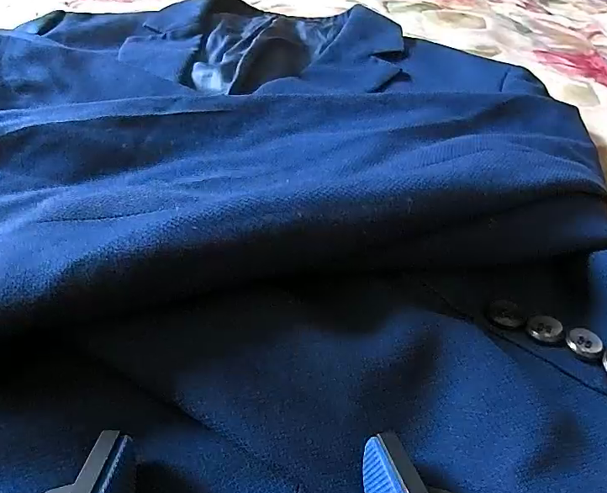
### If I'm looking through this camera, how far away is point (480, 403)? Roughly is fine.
5 inches

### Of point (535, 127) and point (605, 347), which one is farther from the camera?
point (535, 127)

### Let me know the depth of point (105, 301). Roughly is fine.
5 inches

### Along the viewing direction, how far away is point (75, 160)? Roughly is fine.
7 inches

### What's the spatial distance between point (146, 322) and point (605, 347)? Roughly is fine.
5 inches

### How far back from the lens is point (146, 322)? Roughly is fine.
5 inches

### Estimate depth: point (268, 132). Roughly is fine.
8 inches

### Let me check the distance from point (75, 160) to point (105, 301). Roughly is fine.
3 inches

